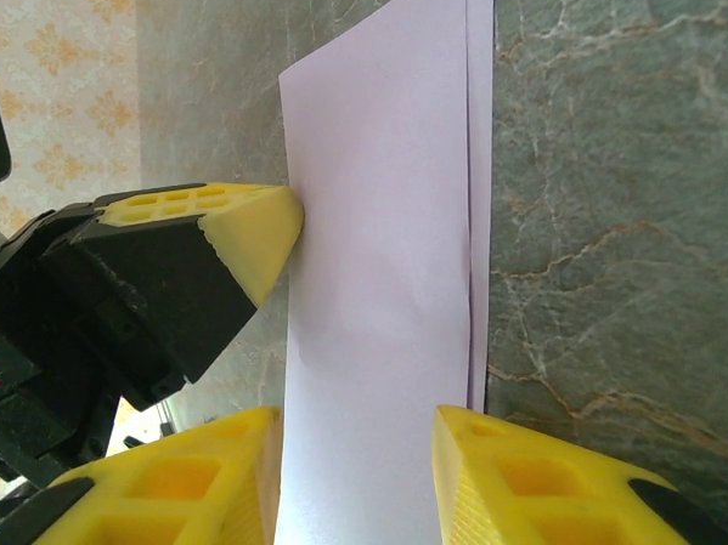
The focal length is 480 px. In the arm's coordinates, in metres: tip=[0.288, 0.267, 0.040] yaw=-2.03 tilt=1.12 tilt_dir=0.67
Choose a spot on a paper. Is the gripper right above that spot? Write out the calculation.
Paper: at (374, 104)
Going straight down, the gripper lands at: (456, 405)
Gap right in the image ≈ -0.032 m
Gap up in the image ≈ 0.072 m
Image right, in the arm's axes = (cos(yaw), sin(yaw)) = (cos(-2.03), sin(-2.03)) = (-0.443, -0.896)
Image up, in the arm's axes = (-sin(yaw), cos(yaw)) = (0.896, -0.443)
Move = gap right × image right + gap up × image up = -0.032 × (-0.443, -0.896) + 0.072 × (0.896, -0.443) = (0.079, -0.003) m
Target = tip + move = (0.288, 0.267) + (0.079, -0.003) = (0.367, 0.264) m
Distance to move = √(0.079² + (-0.003)²) = 0.079 m
Lined up (within 0.02 m)? 0.079 ≥ 0.02, so no
